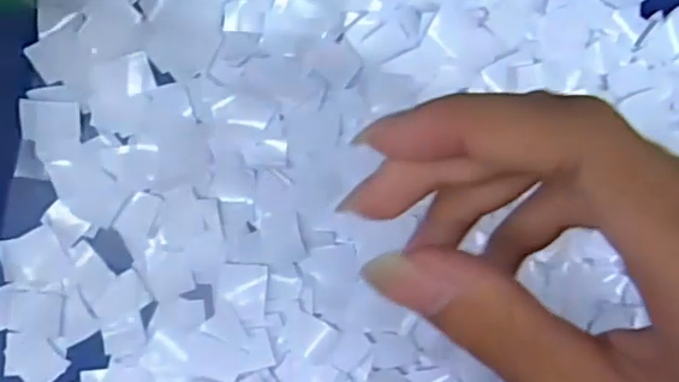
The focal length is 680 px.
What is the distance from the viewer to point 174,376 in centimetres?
26.2

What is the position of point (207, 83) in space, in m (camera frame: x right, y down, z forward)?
(-0.049, -0.041, 0.254)

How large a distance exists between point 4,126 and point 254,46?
0.09 metres

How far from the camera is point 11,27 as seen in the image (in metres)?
0.24

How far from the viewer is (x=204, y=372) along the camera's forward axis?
0.26m

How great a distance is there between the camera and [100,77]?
24.9 cm

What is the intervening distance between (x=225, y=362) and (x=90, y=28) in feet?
0.43

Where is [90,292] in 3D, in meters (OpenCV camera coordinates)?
(-0.090, 0.036, 0.256)

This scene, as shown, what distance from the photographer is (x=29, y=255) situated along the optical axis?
25.3 centimetres

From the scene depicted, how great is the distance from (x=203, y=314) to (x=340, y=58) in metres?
0.11

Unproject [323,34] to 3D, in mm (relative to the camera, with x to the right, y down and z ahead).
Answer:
(-6, -59, 251)

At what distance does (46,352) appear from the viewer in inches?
10.15

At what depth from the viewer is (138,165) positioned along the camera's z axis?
254mm

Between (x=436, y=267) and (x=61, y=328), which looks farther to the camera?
(x=61, y=328)

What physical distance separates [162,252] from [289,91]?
0.08 m

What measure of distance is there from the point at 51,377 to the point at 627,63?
25.4 cm

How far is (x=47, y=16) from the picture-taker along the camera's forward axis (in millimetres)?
248

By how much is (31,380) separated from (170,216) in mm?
75

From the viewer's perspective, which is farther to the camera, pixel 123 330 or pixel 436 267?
pixel 123 330

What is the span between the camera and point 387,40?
24.7 centimetres
